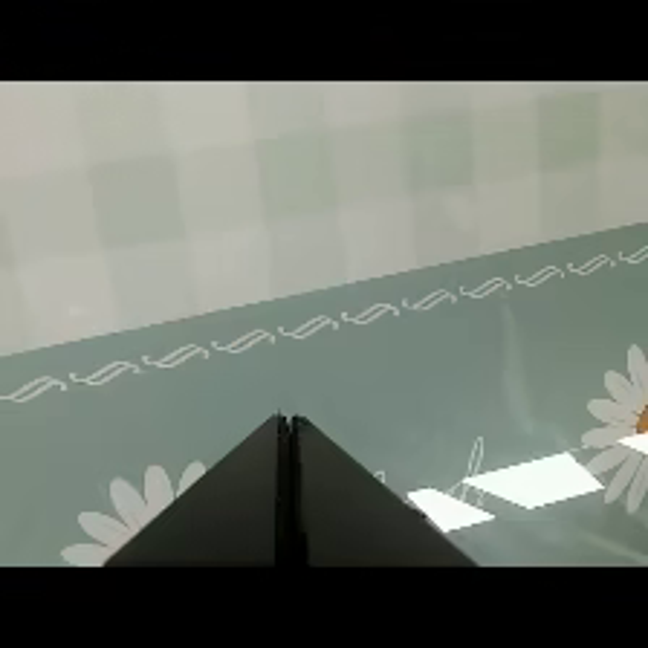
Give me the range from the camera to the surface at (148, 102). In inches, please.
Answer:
12.5 inches
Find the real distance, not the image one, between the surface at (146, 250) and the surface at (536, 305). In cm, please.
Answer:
22.3 centimeters
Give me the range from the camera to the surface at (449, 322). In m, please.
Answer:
0.389 meters
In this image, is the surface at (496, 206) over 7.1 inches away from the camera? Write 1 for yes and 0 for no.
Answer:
1
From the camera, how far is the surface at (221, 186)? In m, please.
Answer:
0.335 meters
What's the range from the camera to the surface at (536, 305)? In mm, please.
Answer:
403 millimeters
